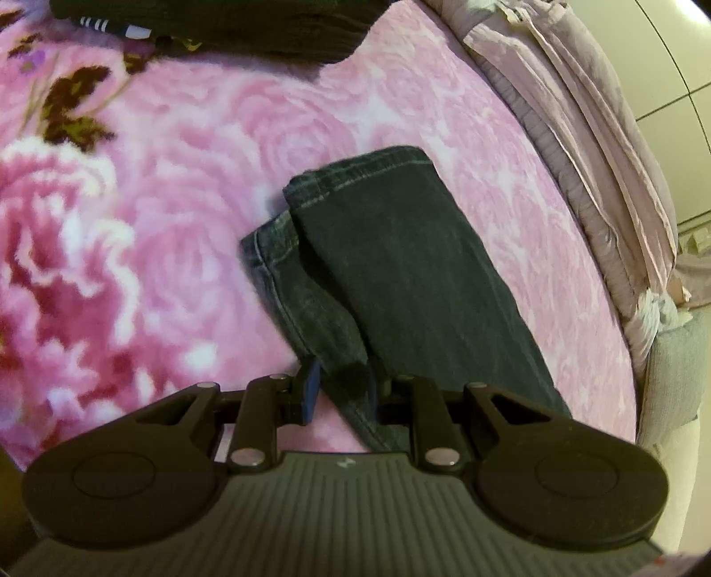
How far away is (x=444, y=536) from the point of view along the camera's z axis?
4.2cm

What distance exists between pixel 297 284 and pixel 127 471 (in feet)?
0.401

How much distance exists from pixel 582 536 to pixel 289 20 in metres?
0.263

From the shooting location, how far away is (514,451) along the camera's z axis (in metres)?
0.061

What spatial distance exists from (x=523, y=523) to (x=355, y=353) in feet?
0.432

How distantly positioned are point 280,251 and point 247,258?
17 mm

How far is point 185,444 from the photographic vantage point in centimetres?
6.2

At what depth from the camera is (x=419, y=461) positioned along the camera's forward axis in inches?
2.46

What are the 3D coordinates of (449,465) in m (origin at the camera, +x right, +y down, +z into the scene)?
(0.019, 0.034, 0.060)

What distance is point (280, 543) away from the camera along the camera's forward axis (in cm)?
4.1

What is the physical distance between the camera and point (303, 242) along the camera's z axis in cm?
17.2

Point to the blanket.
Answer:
(177, 177)

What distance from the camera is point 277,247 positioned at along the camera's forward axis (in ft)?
0.522

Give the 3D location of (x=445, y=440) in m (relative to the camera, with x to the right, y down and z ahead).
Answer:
(0.021, 0.033, 0.069)

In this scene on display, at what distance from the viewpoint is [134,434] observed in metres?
0.061

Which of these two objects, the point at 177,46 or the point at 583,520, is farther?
the point at 177,46

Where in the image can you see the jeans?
(391, 275)

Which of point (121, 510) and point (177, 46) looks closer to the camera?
point (121, 510)
